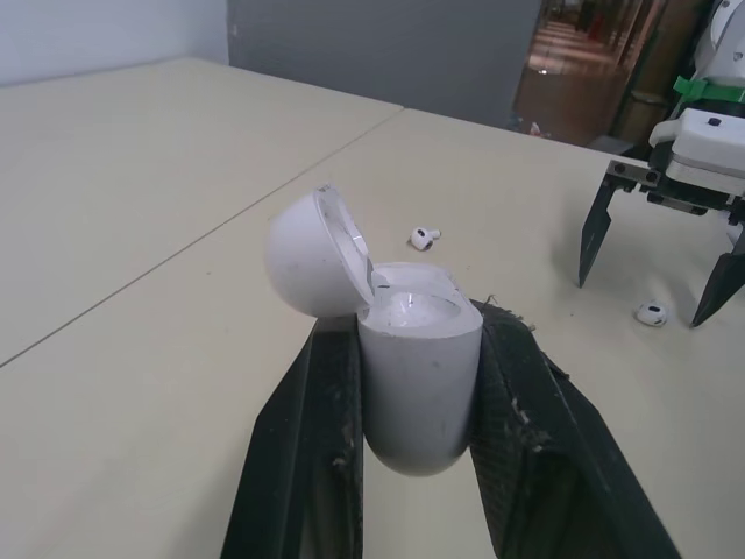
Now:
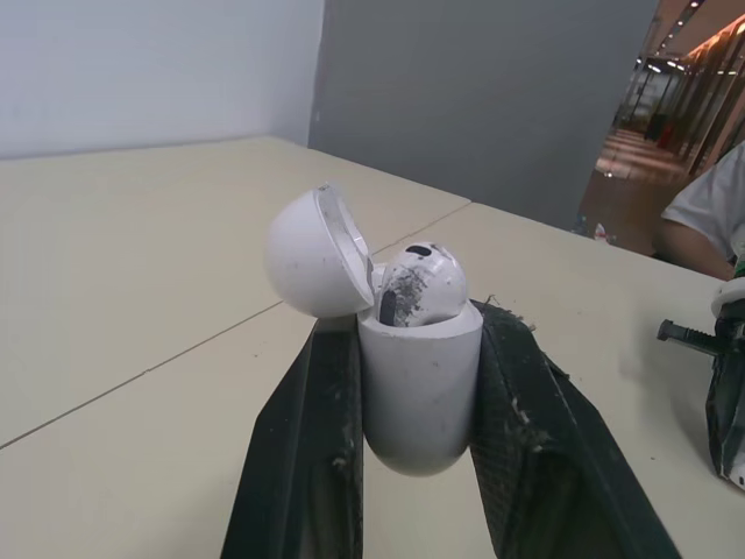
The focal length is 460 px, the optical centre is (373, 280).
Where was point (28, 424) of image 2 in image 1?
out of view
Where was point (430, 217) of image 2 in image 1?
[363, 128]
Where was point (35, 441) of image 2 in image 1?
out of view
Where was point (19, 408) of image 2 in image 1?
out of view
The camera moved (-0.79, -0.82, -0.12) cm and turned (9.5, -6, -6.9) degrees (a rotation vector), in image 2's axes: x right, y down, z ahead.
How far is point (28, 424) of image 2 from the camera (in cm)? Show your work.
In image 1: out of view, so can't triangulate
Estimated depth ≈ 20.7 cm
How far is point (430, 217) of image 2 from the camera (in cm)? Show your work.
In image 1: (363, 128)
Lens distortion: small
With the camera's turn undone = (363, 128) rotated by (-9.5, 6, 6.9) degrees = (424, 211)
Disparity in x = 424 − 430 = -6 px, too small to triangulate
Estimated depth ≈ 59.4 cm
